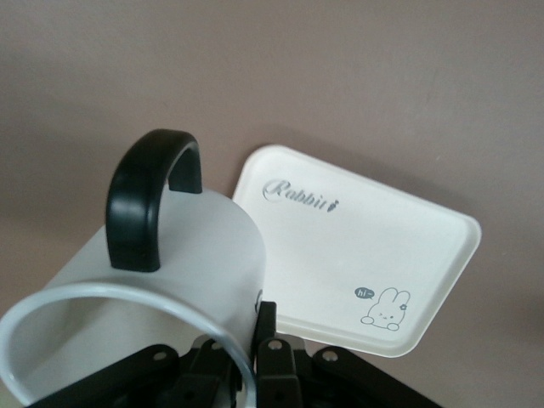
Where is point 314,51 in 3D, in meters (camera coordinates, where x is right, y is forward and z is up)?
(0.039, 0.322, 0.153)

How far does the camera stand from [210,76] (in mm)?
319

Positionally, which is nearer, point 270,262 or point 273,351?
point 273,351

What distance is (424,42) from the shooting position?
329 mm

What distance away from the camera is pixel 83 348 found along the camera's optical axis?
14.8 centimetres

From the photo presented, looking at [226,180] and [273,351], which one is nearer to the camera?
[273,351]

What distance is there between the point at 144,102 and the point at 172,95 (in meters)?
0.028

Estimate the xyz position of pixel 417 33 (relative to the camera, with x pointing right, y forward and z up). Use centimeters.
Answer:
(14.3, 32.6, 17.4)

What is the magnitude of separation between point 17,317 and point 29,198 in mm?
291

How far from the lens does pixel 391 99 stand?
0.345m

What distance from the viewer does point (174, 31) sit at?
0.993ft

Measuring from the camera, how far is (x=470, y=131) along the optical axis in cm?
36.6

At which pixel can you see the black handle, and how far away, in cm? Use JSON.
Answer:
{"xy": [144, 204], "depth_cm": 10.0}

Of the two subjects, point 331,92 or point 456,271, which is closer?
point 331,92

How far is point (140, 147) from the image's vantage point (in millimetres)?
111

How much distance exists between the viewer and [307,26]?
0.313 metres

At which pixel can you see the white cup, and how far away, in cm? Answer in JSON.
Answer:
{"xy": [171, 271], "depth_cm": 11.0}

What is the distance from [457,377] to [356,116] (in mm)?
425

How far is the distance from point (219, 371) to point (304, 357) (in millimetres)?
32
